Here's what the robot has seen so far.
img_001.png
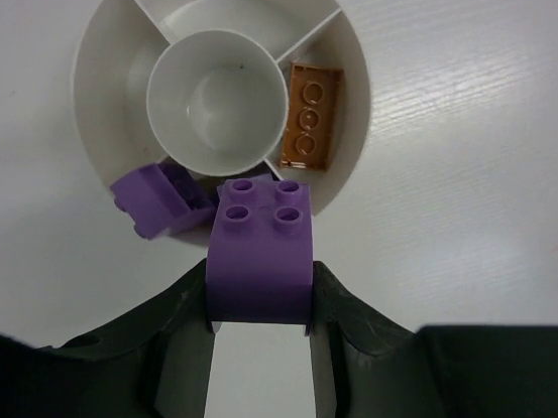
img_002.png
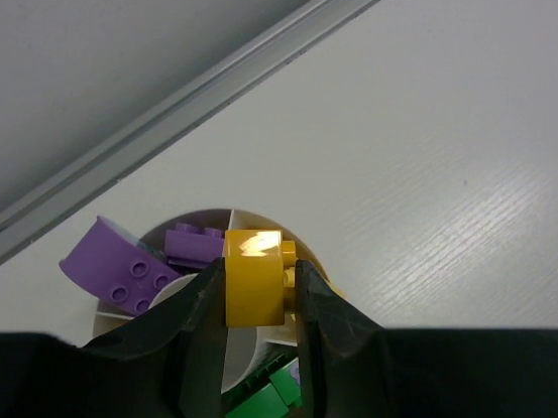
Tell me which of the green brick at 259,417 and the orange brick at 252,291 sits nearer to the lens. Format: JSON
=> {"estimate": "orange brick"}
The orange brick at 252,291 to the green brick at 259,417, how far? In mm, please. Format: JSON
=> {"estimate_mm": 126}
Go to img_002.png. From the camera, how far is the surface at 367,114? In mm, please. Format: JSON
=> {"estimate_mm": 349}
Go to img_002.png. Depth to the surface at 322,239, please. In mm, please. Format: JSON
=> {"estimate_mm": 324}
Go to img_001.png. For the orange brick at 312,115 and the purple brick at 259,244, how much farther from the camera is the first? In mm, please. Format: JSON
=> {"estimate_mm": 119}
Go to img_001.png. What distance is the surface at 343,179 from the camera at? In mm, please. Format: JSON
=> {"estimate_mm": 210}
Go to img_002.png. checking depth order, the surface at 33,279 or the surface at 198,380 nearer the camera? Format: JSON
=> {"estimate": "surface at 198,380"}
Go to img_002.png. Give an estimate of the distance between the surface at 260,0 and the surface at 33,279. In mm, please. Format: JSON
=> {"estimate_mm": 334}
